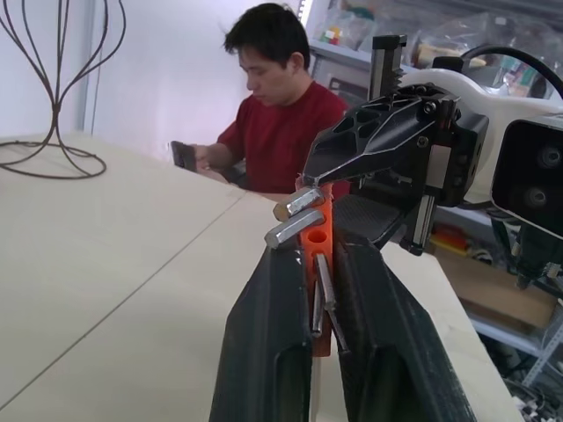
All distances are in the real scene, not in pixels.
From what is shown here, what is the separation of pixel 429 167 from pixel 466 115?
0.026m

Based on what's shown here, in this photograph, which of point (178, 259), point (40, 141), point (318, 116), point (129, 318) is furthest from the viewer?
point (318, 116)

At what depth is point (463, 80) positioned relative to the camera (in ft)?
0.506

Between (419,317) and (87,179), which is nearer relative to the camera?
(419,317)

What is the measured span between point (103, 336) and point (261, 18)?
2.544 feet

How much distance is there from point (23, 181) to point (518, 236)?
54.8 cm

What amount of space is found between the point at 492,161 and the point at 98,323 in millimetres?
297

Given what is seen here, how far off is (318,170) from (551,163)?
0.098 metres

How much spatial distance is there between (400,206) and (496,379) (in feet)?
1.107

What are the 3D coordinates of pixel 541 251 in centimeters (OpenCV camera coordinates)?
(11.3, 1.7, 15.0)

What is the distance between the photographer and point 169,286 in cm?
34.9

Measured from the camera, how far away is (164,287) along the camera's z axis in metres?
0.345

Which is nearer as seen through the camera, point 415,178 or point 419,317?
point 419,317

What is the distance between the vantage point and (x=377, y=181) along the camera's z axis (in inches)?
6.23

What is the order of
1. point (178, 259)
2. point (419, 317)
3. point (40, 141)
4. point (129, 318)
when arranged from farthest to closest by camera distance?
point (40, 141), point (178, 259), point (129, 318), point (419, 317)

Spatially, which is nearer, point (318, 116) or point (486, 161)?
point (486, 161)

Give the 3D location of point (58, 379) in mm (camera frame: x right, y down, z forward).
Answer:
(-149, 112, 227)

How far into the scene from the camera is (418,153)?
5.84 inches

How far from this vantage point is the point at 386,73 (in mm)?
162

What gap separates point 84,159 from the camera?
588 mm

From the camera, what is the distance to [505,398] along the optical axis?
348mm

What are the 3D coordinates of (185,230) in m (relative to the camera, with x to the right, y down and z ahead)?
(-0.131, 0.025, 0.465)

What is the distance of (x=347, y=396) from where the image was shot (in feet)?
0.232
